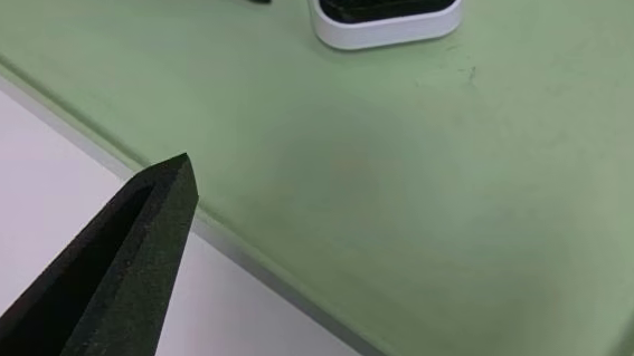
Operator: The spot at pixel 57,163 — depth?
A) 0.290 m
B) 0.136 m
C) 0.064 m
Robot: A
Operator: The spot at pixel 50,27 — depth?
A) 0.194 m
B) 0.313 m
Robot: B
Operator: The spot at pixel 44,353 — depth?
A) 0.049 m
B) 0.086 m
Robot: B
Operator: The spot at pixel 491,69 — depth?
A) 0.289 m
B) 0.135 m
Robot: A
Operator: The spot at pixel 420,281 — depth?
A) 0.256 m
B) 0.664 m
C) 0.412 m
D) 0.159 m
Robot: A
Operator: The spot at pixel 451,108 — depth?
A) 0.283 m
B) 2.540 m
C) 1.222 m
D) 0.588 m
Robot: A
